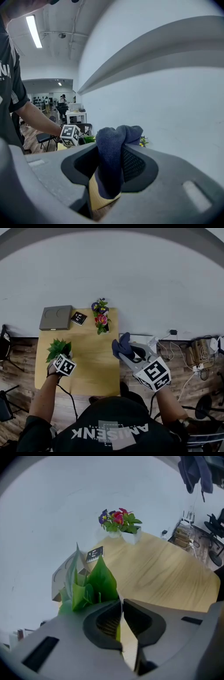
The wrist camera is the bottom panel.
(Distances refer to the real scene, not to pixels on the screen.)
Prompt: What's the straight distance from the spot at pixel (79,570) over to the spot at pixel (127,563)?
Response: 7.5 inches

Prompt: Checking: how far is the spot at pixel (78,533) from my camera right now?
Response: 12.5 inches

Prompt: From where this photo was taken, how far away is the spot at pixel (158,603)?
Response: 5.5 inches

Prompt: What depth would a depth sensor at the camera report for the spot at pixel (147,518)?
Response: 17.7 inches

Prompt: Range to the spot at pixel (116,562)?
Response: 10.5 inches

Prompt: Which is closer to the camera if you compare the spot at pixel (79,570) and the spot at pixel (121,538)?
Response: the spot at pixel (79,570)

